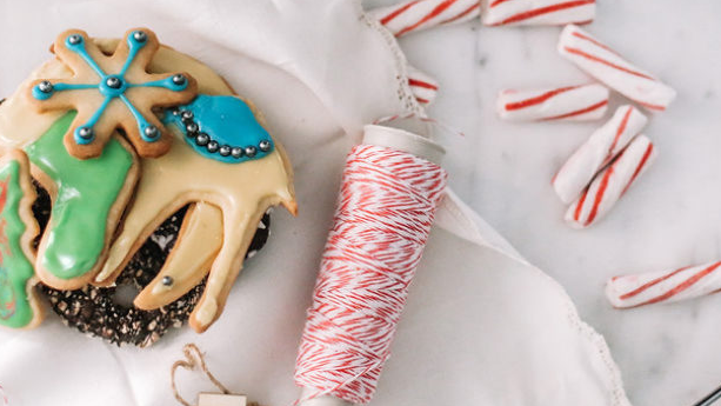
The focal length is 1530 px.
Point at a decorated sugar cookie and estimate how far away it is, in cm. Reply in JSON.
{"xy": [134, 182], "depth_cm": 44.6}
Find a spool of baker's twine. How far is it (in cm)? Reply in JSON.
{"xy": [368, 267], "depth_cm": 47.2}
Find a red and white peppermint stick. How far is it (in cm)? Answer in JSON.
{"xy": [667, 285], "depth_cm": 52.2}
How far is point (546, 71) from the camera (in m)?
0.54
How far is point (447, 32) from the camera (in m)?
0.53
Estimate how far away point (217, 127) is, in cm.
45.0
